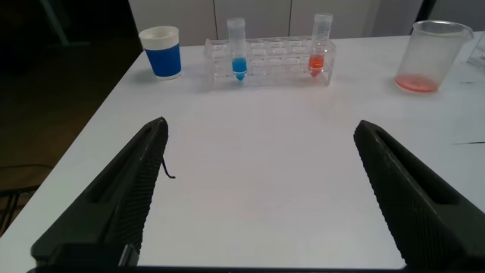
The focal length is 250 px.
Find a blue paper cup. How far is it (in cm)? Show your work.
Pixel: (159, 37)
Opposite edges: (158, 27), (161, 79)
Apparent size = sqrt((161 - 158)^2 + (79 - 27)^2) = 52 px
Real size ≈ 10.7 cm
Distance = focal length * real size / apparent size = 250 * 10.7 / 52 = 51.4 cm
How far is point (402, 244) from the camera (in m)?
0.081
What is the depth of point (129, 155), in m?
0.089
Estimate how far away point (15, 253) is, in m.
0.254
